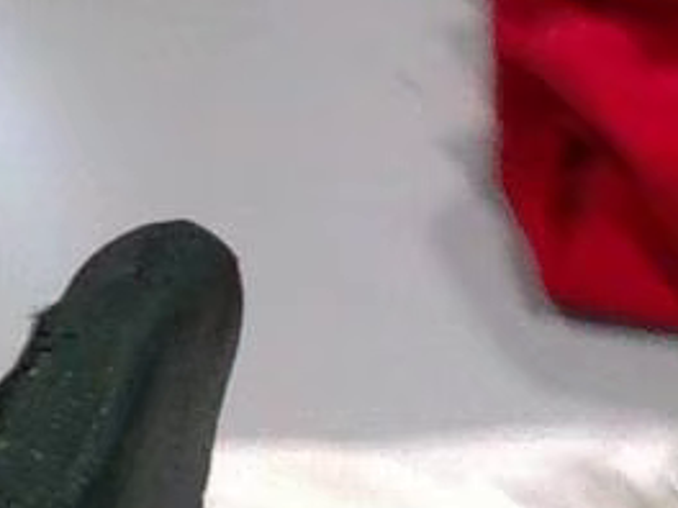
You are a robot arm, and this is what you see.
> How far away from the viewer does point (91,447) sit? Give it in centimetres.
Roughly 6.6 centimetres.
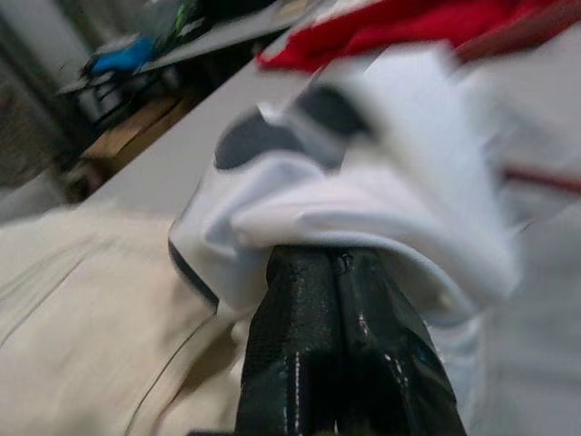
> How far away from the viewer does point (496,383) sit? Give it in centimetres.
Roughly 17.6 centimetres.
